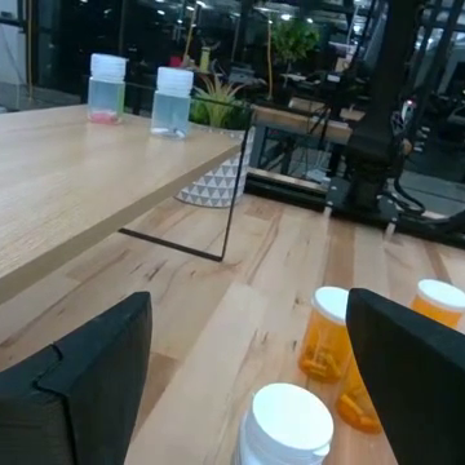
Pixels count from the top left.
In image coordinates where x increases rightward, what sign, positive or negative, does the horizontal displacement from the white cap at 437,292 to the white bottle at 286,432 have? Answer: negative
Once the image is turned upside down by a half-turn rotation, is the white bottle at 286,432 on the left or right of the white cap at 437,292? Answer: right
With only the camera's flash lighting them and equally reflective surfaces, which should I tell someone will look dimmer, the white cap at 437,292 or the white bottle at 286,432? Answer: the white cap
